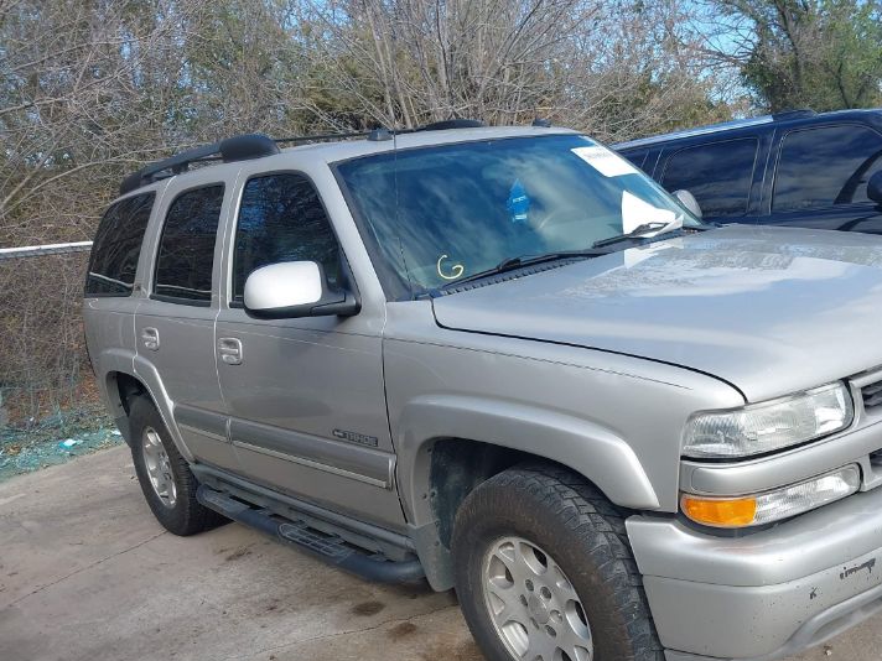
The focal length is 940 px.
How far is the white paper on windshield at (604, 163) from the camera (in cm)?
412.5
